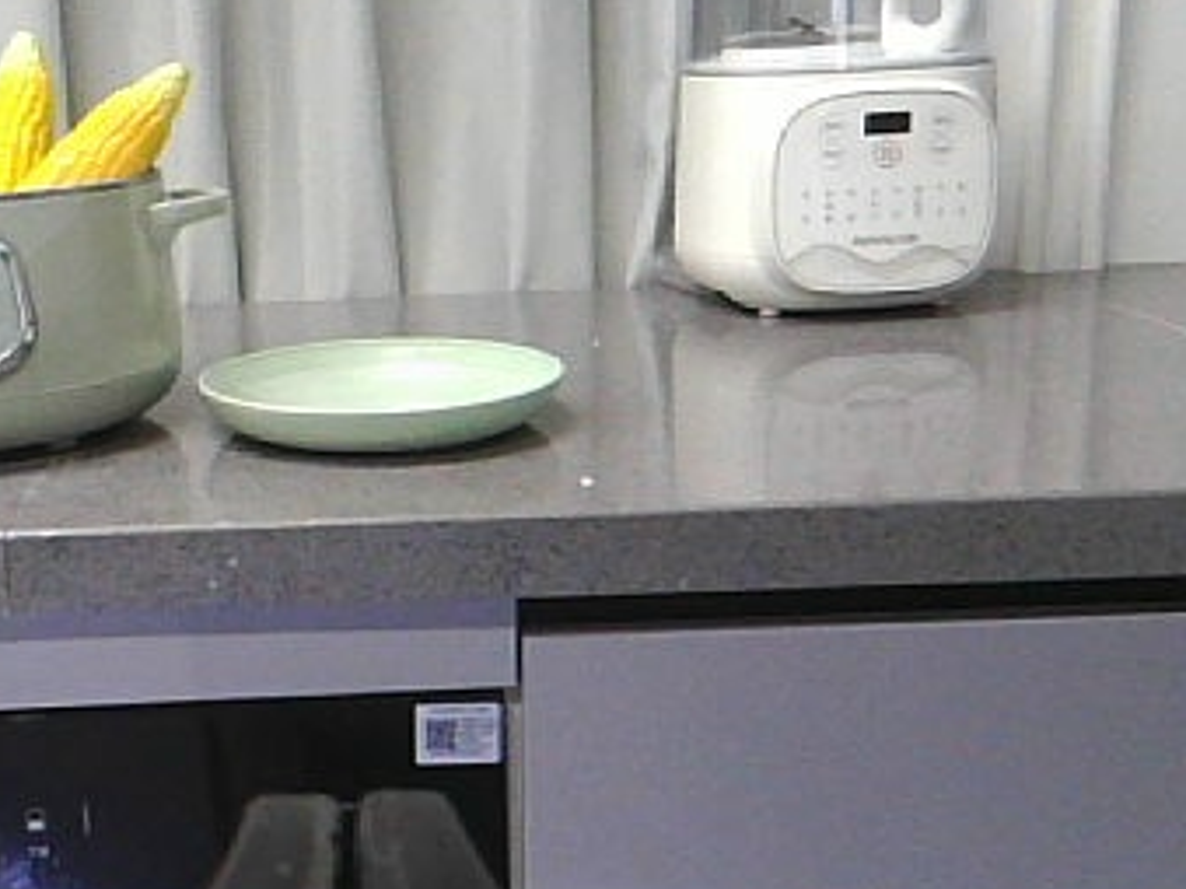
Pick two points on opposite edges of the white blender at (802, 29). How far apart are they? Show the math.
Physical size ≈ 21.7 cm
Endpoints: (687, 29), (984, 29)
Size in pixels = 984 − 687 = 297 px
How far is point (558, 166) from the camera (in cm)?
135.1
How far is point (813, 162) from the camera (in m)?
1.15
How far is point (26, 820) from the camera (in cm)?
81.0
